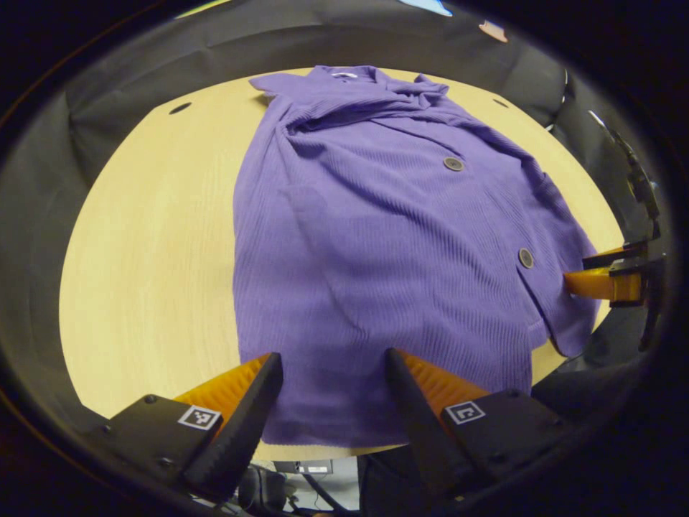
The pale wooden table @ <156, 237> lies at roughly 0.19 meters from the camera.
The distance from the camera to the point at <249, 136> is 0.25 meters.
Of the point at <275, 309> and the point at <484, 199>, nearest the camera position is the point at <275, 309>.
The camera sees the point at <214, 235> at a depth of 0.19 meters.
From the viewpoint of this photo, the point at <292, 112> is 0.24 meters away.
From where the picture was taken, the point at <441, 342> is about 0.15 meters away.
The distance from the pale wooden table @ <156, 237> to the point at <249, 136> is 0.19 meters.
